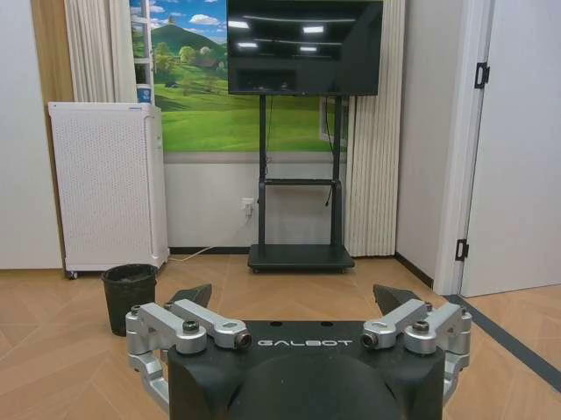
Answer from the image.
### What distance separates the TV stand at x=299, y=257 from the camera?
Somewhere near 2.29 m.

### Depth reading at the point at x=516, y=143?
Depth: 1.79 m.

### Can you measure the bin at x=129, y=297 to the TV stand at x=299, y=257?
1.15 m or so.

